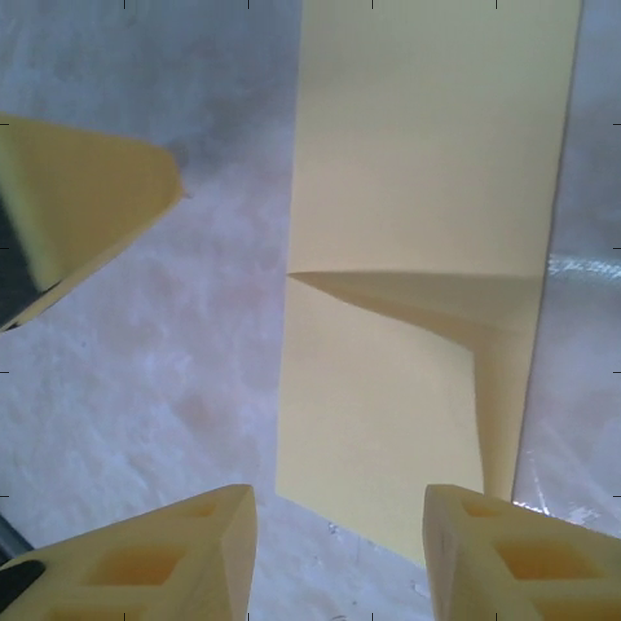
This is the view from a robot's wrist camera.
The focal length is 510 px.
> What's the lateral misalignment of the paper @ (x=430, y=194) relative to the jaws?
right 1.1 inches
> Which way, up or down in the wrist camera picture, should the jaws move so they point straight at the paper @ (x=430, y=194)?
up
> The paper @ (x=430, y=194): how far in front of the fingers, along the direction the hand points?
3.6 inches
